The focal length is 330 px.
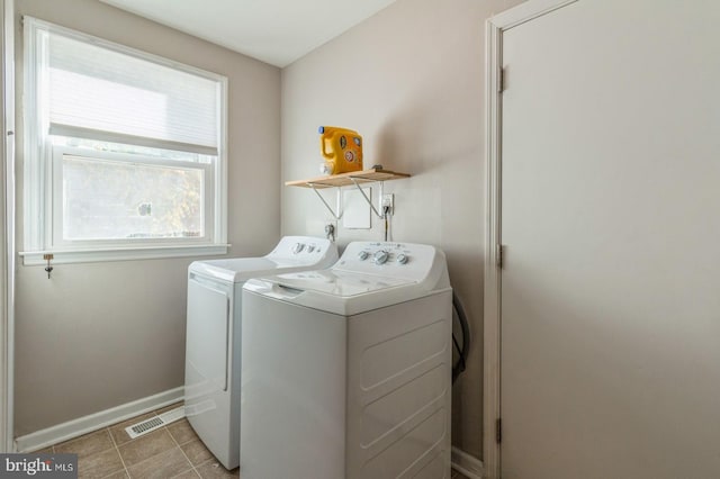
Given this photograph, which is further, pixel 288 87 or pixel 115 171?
pixel 288 87

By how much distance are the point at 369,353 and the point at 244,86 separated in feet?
7.66

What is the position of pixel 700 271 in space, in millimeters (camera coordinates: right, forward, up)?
(1064, 1033, -100)

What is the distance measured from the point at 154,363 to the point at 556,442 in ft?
7.54

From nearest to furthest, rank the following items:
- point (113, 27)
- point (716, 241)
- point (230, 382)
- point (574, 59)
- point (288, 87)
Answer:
point (716, 241)
point (574, 59)
point (230, 382)
point (113, 27)
point (288, 87)

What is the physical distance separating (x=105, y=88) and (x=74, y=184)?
0.60 meters

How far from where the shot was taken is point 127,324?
6.77 feet

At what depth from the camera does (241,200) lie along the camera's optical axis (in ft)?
8.43

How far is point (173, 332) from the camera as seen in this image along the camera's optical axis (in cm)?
225

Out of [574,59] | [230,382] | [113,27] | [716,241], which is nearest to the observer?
[716,241]

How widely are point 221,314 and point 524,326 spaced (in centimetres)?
142

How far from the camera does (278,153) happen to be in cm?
278

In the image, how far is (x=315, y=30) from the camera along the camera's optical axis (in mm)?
2203

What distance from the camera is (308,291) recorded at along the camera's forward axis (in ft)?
3.80

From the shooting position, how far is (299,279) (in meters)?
1.38

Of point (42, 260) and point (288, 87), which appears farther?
point (288, 87)

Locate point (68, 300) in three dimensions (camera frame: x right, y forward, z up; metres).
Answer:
(-1.64, 1.86, -0.35)

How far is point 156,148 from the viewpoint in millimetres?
2162

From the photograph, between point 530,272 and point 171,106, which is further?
point 171,106

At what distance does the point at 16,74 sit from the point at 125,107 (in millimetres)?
465

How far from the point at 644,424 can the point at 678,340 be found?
1.05 feet

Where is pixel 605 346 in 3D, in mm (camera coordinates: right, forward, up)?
(902, 1212, -394)

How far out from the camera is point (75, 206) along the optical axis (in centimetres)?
189
